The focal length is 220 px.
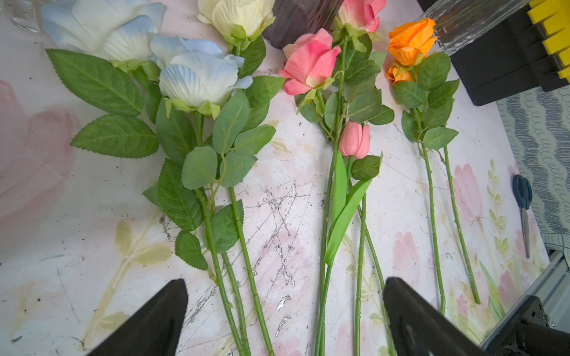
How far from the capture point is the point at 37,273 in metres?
0.16

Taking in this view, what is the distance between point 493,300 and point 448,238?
0.14 meters

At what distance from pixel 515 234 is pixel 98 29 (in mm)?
725

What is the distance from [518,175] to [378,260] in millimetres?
472

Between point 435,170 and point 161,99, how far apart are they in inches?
16.67

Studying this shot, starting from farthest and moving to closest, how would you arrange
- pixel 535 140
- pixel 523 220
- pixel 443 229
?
pixel 535 140 → pixel 523 220 → pixel 443 229

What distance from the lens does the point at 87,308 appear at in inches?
6.72

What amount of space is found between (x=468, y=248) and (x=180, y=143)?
1.574ft

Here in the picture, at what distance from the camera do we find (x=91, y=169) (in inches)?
7.22

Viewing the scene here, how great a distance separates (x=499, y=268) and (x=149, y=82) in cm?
62.1

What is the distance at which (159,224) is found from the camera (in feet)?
0.65

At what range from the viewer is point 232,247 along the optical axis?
0.22 metres

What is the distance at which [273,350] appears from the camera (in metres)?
0.21

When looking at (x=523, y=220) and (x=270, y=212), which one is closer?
(x=270, y=212)

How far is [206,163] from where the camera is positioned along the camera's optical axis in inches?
6.82

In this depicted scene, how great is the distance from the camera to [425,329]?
72 millimetres

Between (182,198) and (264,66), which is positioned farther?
(264,66)

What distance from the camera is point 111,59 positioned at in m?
0.17

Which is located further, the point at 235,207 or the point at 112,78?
the point at 235,207

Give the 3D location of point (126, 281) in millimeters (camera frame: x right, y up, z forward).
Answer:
(-130, -79, 183)

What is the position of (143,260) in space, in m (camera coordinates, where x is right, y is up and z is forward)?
(-0.121, -0.066, 0.190)

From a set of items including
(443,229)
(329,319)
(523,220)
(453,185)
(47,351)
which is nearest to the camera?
(47,351)

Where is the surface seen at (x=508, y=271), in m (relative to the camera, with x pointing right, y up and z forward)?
(0.435, -0.170, 0.430)
